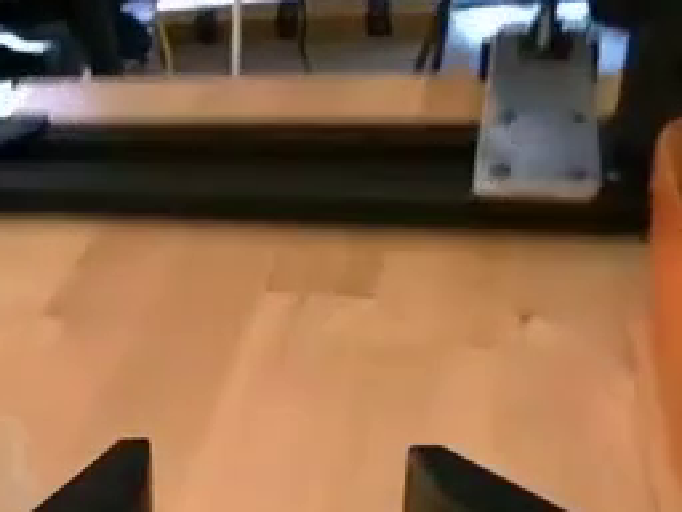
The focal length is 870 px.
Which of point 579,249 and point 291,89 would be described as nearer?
point 579,249

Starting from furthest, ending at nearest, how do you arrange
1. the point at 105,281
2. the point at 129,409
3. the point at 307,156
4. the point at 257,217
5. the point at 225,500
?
1. the point at 307,156
2. the point at 257,217
3. the point at 105,281
4. the point at 129,409
5. the point at 225,500

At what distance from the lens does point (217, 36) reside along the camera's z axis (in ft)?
10.146

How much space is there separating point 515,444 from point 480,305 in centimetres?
7.6

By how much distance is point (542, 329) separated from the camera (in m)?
0.341

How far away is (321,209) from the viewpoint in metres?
0.407

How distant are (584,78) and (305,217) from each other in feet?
0.539

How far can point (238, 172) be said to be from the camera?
1.426 feet

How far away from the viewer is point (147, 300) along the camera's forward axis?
0.367 meters

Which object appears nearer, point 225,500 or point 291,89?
point 225,500

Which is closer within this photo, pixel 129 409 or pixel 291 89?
pixel 129 409

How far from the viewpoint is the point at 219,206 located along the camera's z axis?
414 mm

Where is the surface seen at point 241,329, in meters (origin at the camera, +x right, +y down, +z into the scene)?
(-0.041, 0.029, 0.346)

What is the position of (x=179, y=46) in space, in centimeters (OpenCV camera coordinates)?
(-55.9, -71.7, 298.1)

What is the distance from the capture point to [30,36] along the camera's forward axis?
238.6cm

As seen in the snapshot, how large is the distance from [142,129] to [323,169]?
0.112 meters

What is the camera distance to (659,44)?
14.08 inches

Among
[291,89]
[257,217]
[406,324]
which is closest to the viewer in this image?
[406,324]

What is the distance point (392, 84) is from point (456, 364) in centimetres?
26.0

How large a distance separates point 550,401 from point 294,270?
4.89 inches

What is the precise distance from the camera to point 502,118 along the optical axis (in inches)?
17.23

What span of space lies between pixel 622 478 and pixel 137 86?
40.3 cm

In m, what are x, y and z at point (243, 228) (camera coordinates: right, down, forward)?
(-0.047, -0.013, 0.413)
